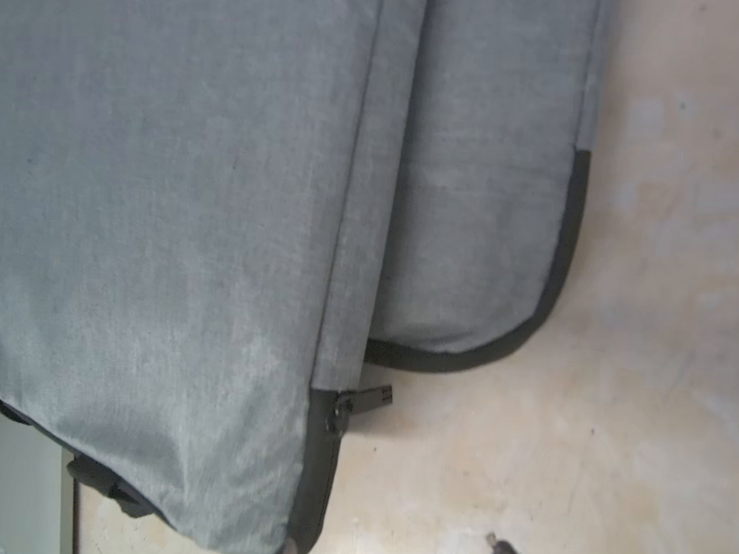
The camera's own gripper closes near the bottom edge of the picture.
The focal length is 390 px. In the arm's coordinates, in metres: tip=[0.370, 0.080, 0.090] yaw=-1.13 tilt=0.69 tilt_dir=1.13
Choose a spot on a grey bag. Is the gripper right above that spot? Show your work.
Grey bag: pixel (147, 203)
Where the gripper would land: (483, 461)
Error right in the image ≈ -0.113 m
Error up in the image ≈ 0.096 m
Image right, in the arm's axes = (cos(yaw), sin(yaw)) = (cos(-1.13), sin(-1.13)) = (0.427, -0.904)
Image up, in the arm's axes = (-sin(yaw), cos(yaw)) = (0.904, 0.427)
Move = error right * image right + error up * image up = -0.113 * (0.427, -0.904) + 0.096 * (0.904, 0.427) = (0.039, 0.143) m
Target = tip + move = (0.370, 0.080) + (0.039, 0.143) = (0.409, 0.223) m
Distance to move = sqrt(0.039^2 + 0.143^2) = 0.148 m
Lined up (within 0.02 m)? 0.148 >= 0.02, so no
